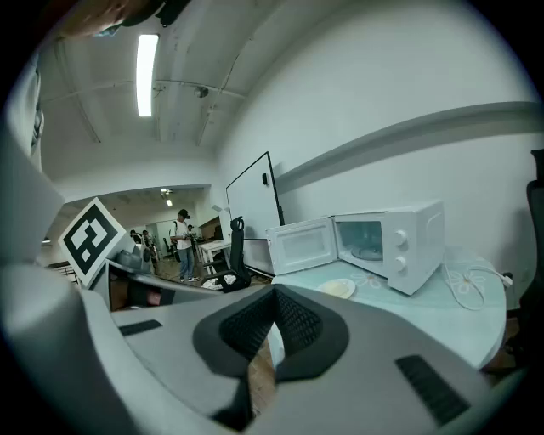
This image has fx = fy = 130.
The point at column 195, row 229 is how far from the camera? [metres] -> 5.13 m.
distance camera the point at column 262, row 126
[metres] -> 1.48 m.
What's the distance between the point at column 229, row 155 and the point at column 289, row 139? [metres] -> 1.64 m.
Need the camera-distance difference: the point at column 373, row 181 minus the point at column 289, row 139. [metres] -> -0.37 m.
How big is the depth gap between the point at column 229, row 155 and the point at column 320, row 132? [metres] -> 1.42 m.
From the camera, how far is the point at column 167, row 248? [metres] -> 4.85 m.
